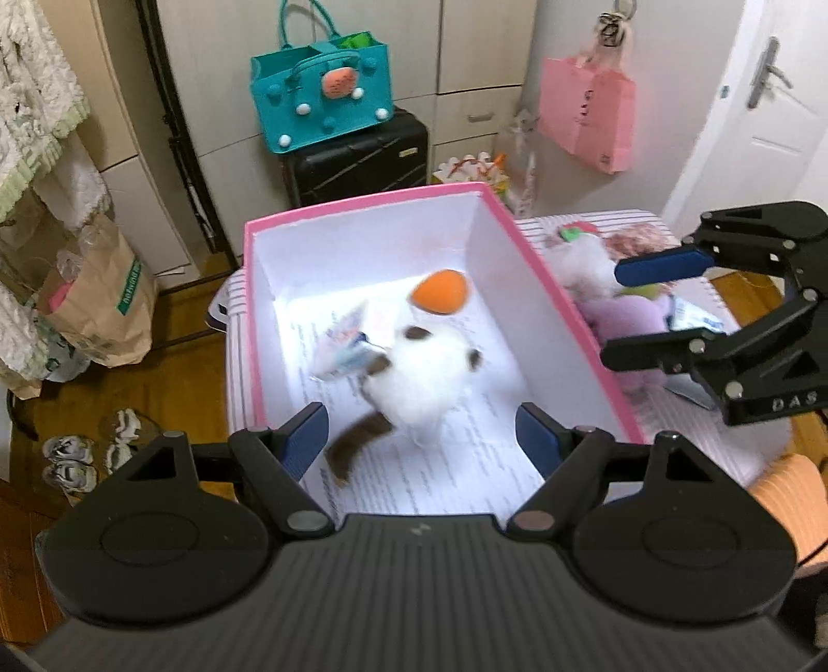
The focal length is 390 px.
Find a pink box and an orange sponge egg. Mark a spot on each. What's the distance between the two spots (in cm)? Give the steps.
Pink box: pixel (548, 289), depth ~ 26.2 cm
Orange sponge egg: pixel (440, 291), depth ~ 33.8 cm
Gap across the image ~ 7.2 cm
Depth gap = 33.8 - 26.2 = 7.6 cm
Total distance = sqrt(gap across the image**2 + depth gap**2) = sqrt(7.2**2 + 7.6**2) = 10.5 cm
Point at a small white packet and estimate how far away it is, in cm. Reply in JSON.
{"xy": [341, 346], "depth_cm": 27.8}
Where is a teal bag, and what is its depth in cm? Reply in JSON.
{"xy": [321, 93], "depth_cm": 67.6}
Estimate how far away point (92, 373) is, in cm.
96.4
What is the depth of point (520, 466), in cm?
27.9
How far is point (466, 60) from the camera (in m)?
0.950
